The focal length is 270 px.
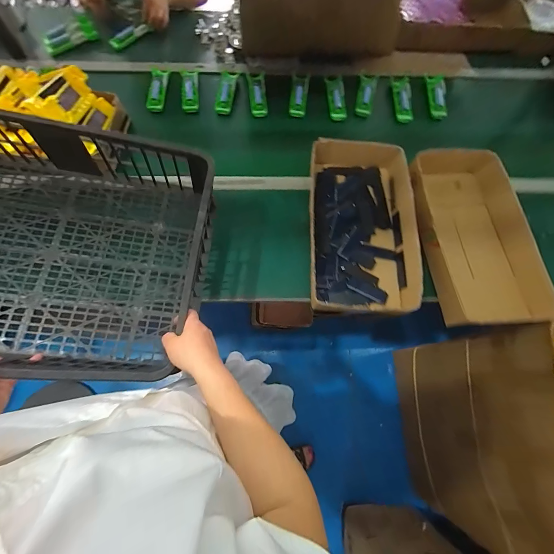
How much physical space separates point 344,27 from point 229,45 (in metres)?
0.364

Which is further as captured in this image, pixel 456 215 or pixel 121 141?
pixel 456 215

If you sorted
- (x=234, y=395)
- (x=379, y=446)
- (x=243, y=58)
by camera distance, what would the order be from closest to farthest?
(x=234, y=395) < (x=243, y=58) < (x=379, y=446)

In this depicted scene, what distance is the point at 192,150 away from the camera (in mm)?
514

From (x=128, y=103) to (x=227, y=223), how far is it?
0.527 m

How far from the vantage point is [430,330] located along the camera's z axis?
3.879ft

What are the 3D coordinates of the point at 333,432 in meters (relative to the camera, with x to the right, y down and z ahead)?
(0.260, 0.712, 1.249)

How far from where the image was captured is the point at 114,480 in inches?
6.74

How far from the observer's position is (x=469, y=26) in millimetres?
894

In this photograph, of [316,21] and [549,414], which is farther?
[316,21]

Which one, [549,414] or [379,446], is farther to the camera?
[379,446]

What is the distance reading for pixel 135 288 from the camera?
54.7 centimetres

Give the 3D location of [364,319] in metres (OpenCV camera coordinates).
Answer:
(0.395, 0.190, 1.233)

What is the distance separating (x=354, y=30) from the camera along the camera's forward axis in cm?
83.5

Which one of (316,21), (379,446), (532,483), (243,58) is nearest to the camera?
(532,483)

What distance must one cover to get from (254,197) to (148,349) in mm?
440

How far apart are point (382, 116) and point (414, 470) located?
133.1 cm

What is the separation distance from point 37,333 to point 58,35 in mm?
1029

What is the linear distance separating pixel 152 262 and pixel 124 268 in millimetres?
53

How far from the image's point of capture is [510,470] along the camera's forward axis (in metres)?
0.607

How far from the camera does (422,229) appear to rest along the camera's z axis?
0.648 m

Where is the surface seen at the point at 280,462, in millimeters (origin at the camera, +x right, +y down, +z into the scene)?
(4, 204, 299)

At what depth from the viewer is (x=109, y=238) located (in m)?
0.571
